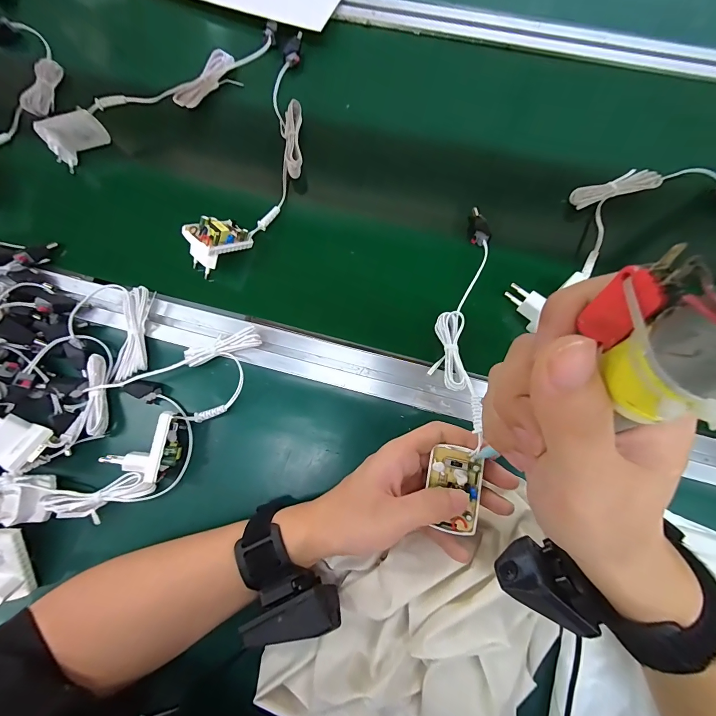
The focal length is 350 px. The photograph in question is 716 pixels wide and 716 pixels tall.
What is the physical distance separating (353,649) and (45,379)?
14.00 inches

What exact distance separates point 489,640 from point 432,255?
450 mm

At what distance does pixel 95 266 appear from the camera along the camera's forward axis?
1.540 feet

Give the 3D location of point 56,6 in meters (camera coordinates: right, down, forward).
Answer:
(-0.596, -0.695, 0.685)

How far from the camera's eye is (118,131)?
40.7 cm

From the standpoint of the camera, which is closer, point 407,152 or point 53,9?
point 407,152

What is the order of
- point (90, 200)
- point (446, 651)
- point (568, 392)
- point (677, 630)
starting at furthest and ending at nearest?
point (90, 200) > point (446, 651) > point (677, 630) > point (568, 392)

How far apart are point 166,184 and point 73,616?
0.481 metres

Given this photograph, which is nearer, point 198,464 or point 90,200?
point 198,464

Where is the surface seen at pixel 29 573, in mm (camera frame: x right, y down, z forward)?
(-279, 183, 294)

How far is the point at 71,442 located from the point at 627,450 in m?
0.406

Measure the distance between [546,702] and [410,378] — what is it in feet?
0.910

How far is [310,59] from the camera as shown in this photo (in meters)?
0.426

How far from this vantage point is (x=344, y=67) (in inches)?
17.04

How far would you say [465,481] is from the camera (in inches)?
9.89

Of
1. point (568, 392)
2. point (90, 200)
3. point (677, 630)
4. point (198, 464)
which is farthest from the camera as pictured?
point (90, 200)

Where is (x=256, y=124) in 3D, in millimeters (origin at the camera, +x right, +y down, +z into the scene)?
(-136, -314, 465)

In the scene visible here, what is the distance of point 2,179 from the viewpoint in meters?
0.399

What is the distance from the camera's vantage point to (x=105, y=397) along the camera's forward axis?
329mm

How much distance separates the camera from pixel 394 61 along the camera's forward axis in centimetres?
43.8

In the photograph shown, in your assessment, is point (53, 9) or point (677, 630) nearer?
point (677, 630)

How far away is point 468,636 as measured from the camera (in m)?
0.240

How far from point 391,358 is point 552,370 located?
9.34 inches
